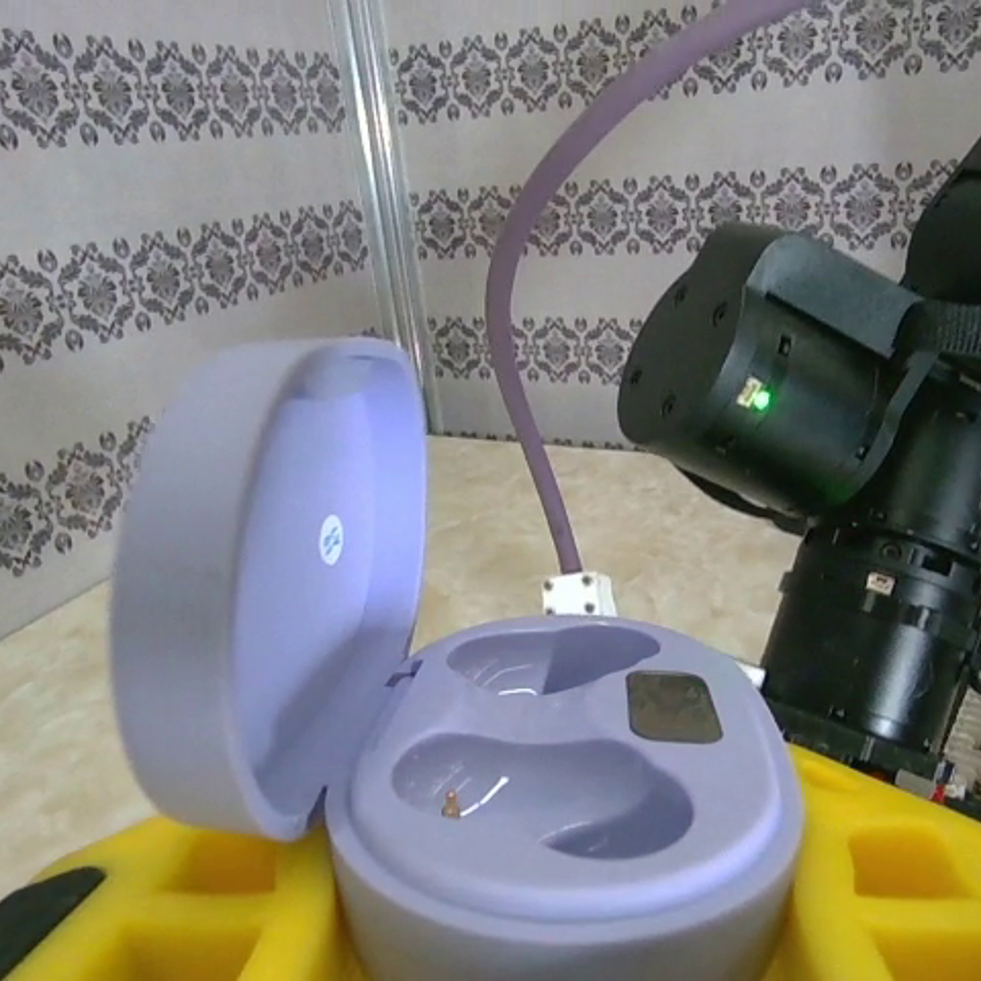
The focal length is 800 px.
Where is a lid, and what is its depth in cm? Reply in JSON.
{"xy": [274, 526], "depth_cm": 7.4}
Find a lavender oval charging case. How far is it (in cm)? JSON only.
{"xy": [556, 798], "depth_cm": 7.1}
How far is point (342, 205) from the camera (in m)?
0.819
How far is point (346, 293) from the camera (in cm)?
84.1
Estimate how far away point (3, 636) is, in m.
0.544
